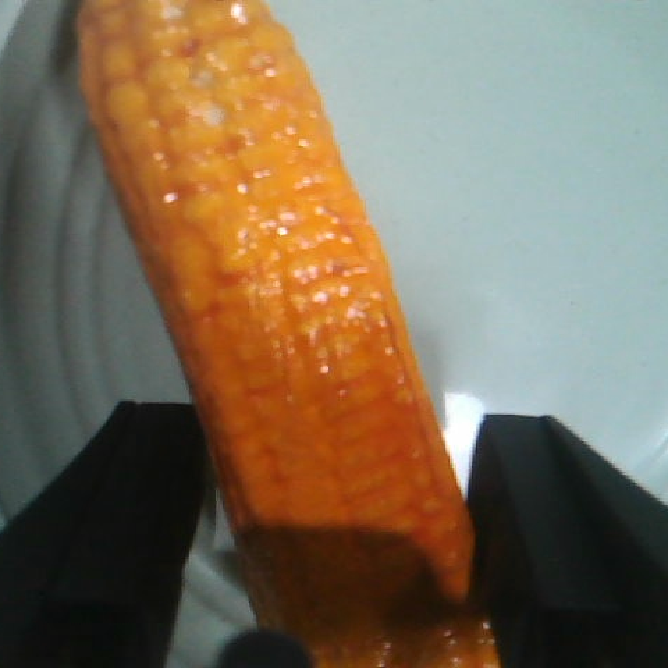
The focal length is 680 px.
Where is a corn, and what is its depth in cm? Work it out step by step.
Pixel: (267, 267)
Edges: (184, 368), (395, 297)
Apparent size = sqrt((395 - 184)^2 + (368 - 297)^2) = 223 px
Physical size ≈ 3.2 cm
Depth = focal length * physical size / apparent size = 680 * 3.2 / 223 = 9.8 cm
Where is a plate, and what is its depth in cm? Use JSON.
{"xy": [567, 163], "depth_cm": 14.8}
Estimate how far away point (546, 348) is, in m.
0.151
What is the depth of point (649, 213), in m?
0.154
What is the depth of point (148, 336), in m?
0.130
